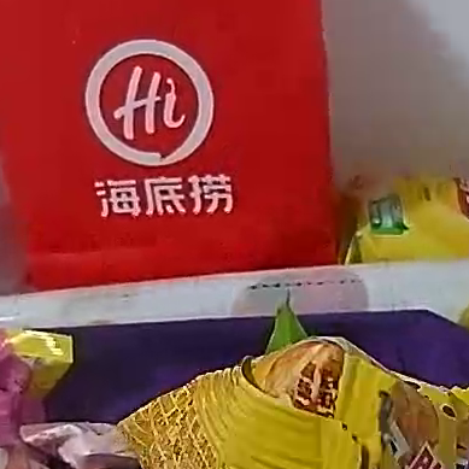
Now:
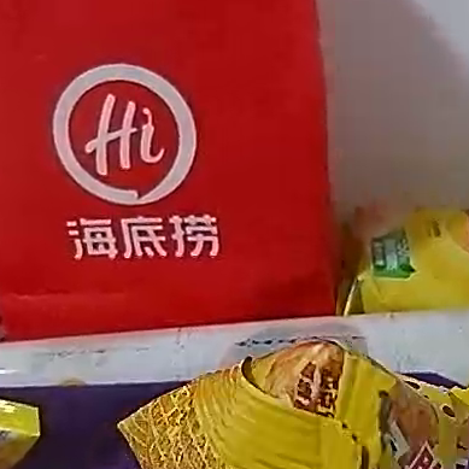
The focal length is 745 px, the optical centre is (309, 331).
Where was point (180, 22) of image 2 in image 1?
[201, 2]
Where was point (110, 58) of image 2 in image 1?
[138, 35]
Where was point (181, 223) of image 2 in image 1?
[199, 182]
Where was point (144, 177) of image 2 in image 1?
[166, 141]
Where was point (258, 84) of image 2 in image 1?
[268, 57]
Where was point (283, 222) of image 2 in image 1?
[290, 180]
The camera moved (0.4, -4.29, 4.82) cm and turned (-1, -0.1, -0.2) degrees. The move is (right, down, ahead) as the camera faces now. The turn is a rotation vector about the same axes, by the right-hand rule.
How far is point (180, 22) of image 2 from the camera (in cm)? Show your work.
Same point in image 1: (201, 2)
Lens distortion: too large to triangulate
Estimated depth ≈ 35.3 cm
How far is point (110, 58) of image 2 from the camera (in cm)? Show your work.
Same point in image 1: (138, 35)
Lens distortion: too large to triangulate
Estimated depth ≈ 36.6 cm
